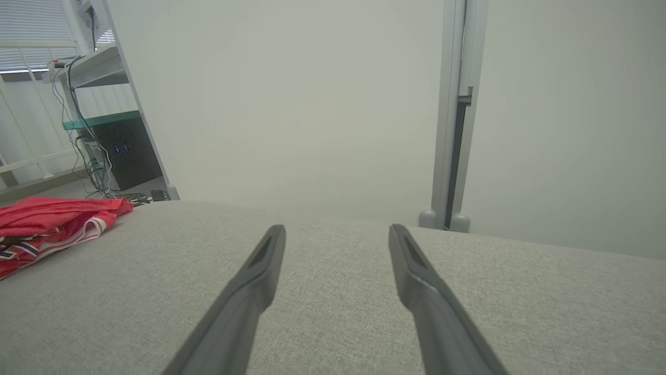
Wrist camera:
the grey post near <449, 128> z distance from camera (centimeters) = 51.1
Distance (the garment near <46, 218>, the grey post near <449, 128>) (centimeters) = 63.9
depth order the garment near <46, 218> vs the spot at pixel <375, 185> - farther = spot at pixel <375, 185>
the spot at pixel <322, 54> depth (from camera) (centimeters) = 54.7
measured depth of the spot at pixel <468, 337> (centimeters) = 6.1
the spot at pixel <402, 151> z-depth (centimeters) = 56.4
